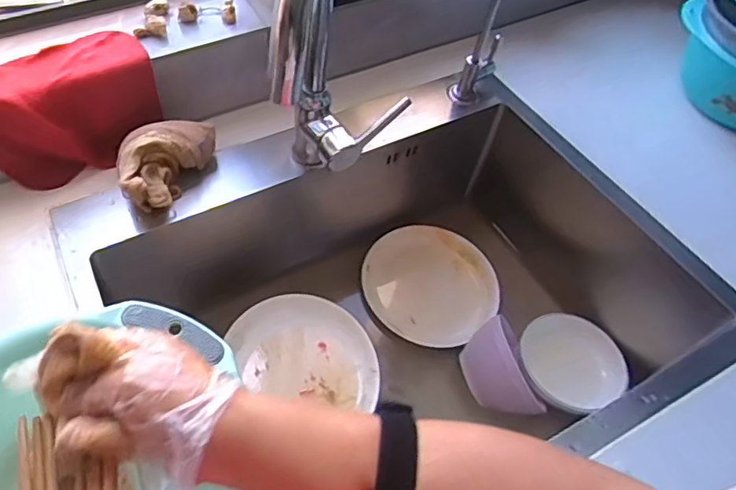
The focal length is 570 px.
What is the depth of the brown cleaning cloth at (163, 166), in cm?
62.1
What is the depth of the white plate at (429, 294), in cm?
79.2
